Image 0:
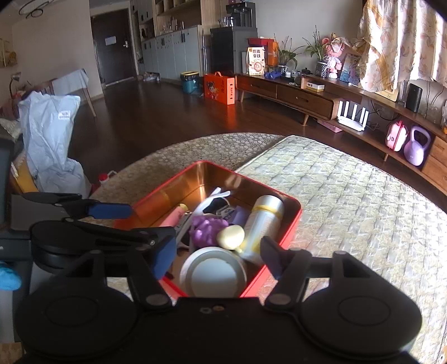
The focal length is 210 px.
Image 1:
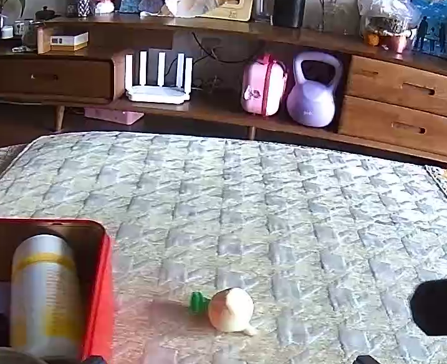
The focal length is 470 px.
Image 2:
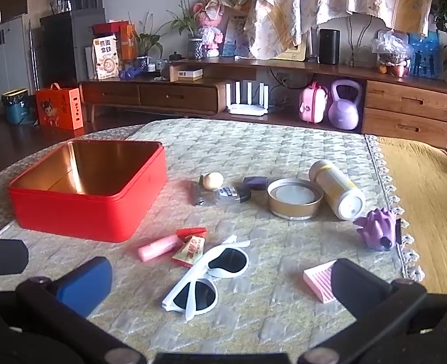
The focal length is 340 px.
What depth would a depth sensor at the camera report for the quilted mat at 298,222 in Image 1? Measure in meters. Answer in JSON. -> {"result_m": 0.43}
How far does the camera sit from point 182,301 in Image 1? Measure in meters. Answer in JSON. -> {"result_m": 0.32}
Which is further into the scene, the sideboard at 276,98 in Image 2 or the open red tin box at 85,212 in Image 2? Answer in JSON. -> {"result": "sideboard"}
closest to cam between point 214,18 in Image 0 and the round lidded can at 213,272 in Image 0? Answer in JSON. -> {"result": "round lidded can at 213,272 in Image 0"}
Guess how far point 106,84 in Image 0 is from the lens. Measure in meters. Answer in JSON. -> {"result_m": 4.10}
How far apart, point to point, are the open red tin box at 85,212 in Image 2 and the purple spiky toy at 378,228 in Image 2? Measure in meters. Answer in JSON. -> {"result_m": 0.34}
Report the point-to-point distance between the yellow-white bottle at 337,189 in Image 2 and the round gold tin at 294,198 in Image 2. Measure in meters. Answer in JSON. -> {"result_m": 0.06}
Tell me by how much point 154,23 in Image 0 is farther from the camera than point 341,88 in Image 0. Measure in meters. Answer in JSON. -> {"result_m": 1.64}
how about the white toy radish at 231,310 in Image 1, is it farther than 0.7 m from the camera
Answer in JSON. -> {"result": false}
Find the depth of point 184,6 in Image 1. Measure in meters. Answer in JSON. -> {"result_m": 1.76}
